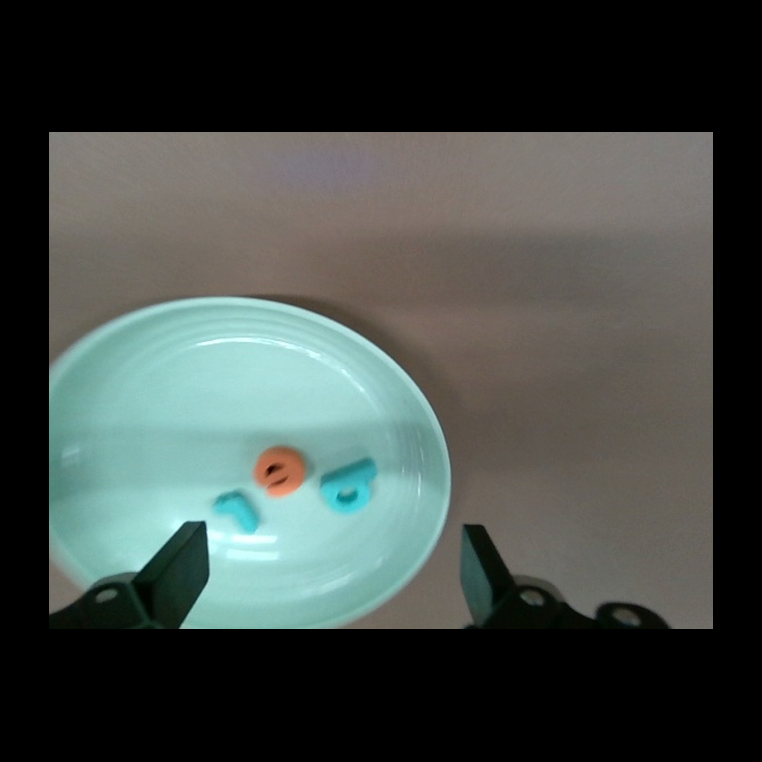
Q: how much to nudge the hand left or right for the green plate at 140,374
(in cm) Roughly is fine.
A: left by 9 cm
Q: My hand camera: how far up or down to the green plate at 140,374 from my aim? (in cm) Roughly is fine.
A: up by 6 cm
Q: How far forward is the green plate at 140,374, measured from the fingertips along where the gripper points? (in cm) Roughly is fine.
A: ~4 cm
